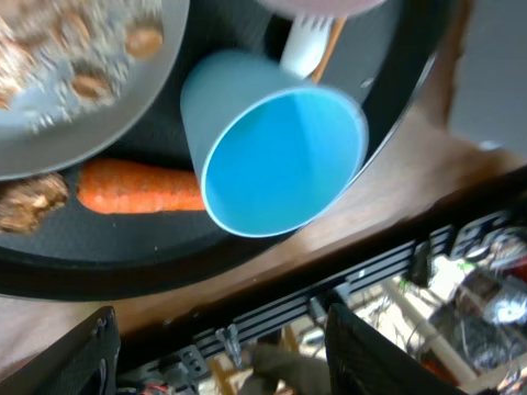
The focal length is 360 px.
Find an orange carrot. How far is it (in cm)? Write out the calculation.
Pixel: (125, 187)
Edges: (141, 164), (141, 213)
Size in the image = 213 - 164 = 49 px
Actual size ≈ 2.9 cm
Depth = focal length × actual size / size in the image = 360 × 2.9 / 49 = 21.3 cm
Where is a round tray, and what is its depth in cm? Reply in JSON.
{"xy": [96, 257], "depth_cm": 26.5}
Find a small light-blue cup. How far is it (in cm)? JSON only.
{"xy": [276, 130], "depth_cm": 19.7}
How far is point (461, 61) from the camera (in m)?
0.26
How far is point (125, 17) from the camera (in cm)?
17.0
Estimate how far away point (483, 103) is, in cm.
26.4
